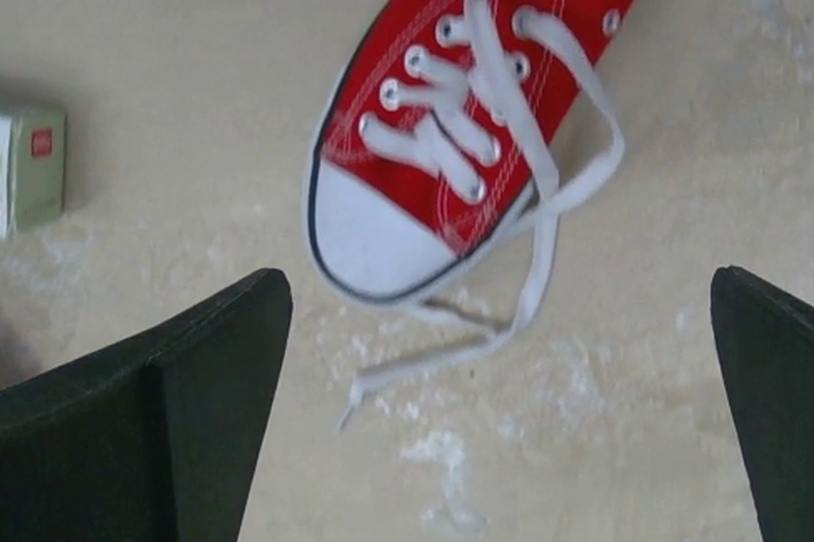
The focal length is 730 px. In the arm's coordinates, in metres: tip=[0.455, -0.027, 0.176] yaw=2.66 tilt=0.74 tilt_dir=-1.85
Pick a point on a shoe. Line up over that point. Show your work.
Shoe: at (436, 182)
Where the gripper would land: (565, 183)
Offset right in the picture ≈ -0.047 m
Offset up in the picture ≈ 0.003 m
Picture right, in the arm's axes = (cos(yaw), sin(yaw)) = (cos(2.66), sin(2.66)) = (-0.886, 0.463)
Picture up, in the arm's axes = (-sin(yaw), cos(yaw)) = (-0.463, -0.886)
Move = offset right * picture right + offset up * picture up = -0.047 * (-0.886, 0.463) + 0.003 * (-0.463, -0.886) = (0.040, -0.024) m
Target = tip + move = (0.455, -0.027) + (0.040, -0.024) = (0.495, -0.051) m
Distance to move = sqrt(0.040^2 + (-0.024)^2) = 0.047 m
Lined up already (within 0.02 m)? 0.047 >= 0.02, so no
